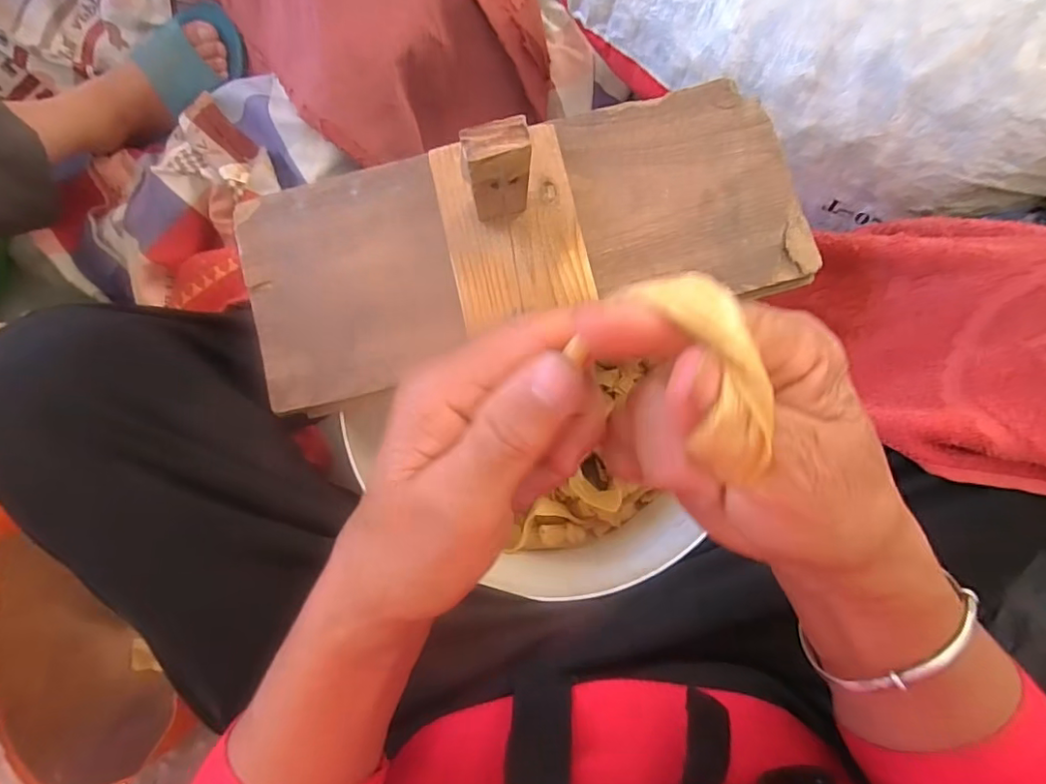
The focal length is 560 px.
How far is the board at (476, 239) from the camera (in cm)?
33.7
